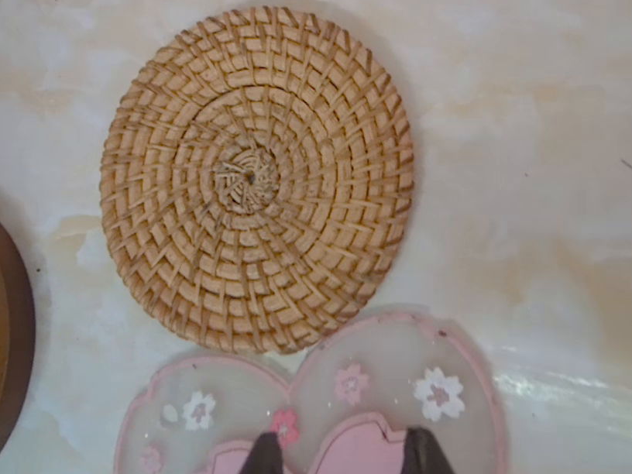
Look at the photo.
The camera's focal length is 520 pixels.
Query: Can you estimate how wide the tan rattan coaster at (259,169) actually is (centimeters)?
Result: 10.7
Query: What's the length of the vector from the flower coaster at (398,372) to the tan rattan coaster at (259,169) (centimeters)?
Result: 7.4
